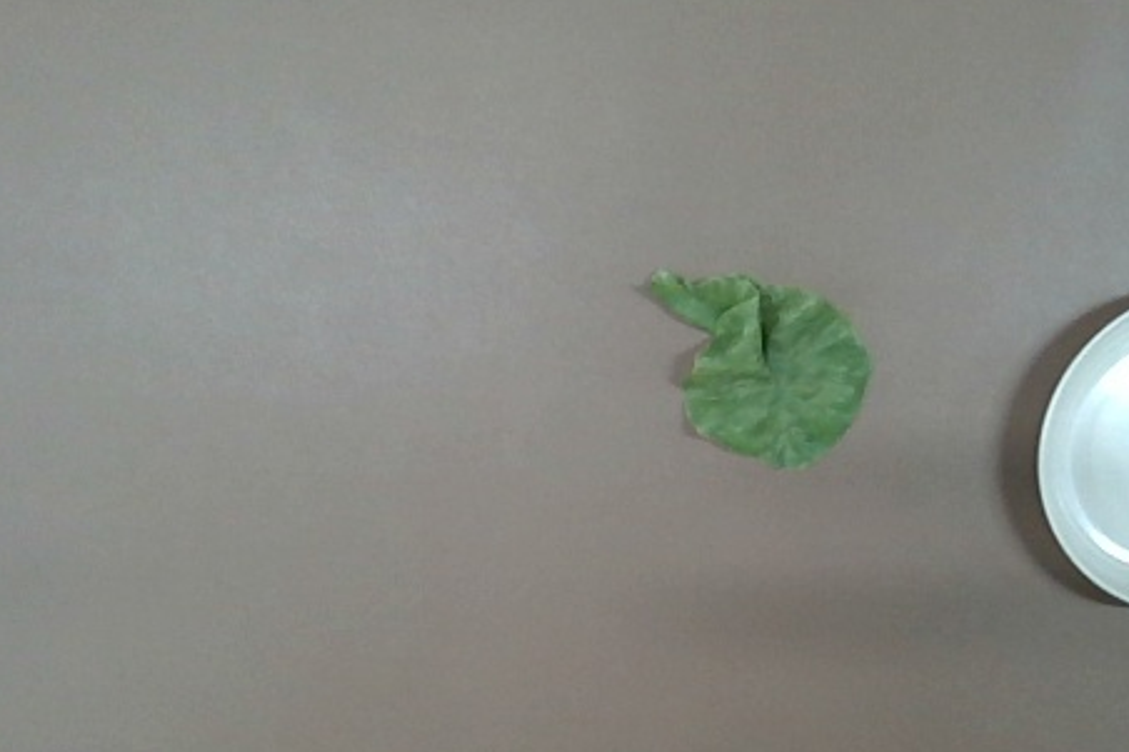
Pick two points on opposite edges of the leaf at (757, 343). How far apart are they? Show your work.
Physical span ≈ 10.0 cm
Endpoints: (733, 448), (771, 285)
Apparent span = √((771 - 733)² + (448 - 285)²) = 167 px
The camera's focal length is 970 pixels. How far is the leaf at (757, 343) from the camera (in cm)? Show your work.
Depth = focal length · physical span / apparent span = 970 · 10.0 / 167 = 58.1 cm
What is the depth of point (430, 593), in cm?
61.2
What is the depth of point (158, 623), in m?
0.62
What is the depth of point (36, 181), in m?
0.57
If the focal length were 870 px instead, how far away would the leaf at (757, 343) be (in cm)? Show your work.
Depth = focal length · physical span / apparent span = 870 · 10.0 / 167 = 52.1 cm
